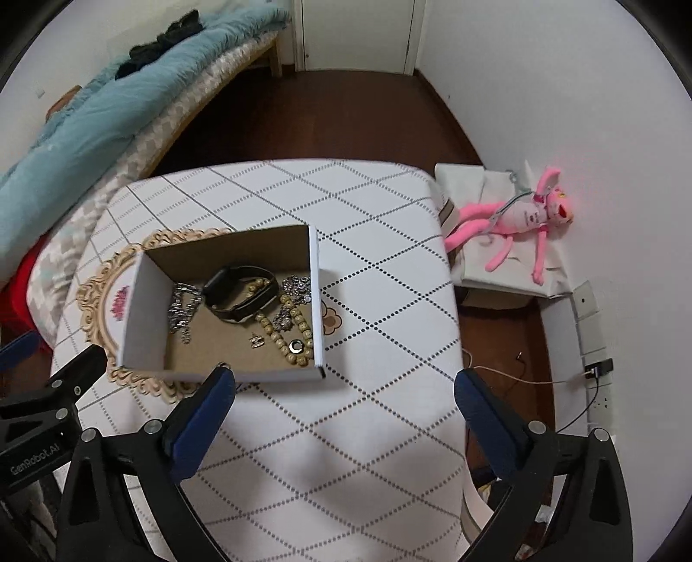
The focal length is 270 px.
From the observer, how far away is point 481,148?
904 millimetres

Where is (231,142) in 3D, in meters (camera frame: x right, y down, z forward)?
(-0.545, -0.732, 1.056)

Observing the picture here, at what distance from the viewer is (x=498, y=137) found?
0.763 metres

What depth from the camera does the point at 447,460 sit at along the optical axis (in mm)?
198

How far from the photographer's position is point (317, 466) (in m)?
0.197

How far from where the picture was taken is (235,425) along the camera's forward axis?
0.208 metres

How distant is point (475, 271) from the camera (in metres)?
0.554

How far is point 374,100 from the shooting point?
1272 mm

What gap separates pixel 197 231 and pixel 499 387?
2.582 feet

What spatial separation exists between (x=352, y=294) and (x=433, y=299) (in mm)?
84

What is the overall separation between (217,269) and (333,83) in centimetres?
179.5

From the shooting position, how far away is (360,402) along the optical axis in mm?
223

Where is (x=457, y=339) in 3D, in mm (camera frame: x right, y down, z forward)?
(114, 46, 248)

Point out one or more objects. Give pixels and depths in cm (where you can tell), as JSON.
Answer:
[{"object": "pink plush toy", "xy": [519, 221], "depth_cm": 56.6}, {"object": "black band", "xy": [240, 292]}, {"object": "silver chain", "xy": [182, 305]}, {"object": "table", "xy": [381, 268], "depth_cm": 27.9}, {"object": "white cardboard box", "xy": [141, 298], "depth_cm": 19.8}]

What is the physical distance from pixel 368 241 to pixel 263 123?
1.255 meters

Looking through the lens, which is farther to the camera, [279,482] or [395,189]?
[395,189]

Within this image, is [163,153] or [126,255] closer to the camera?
[126,255]

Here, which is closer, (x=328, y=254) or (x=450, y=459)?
(x=450, y=459)
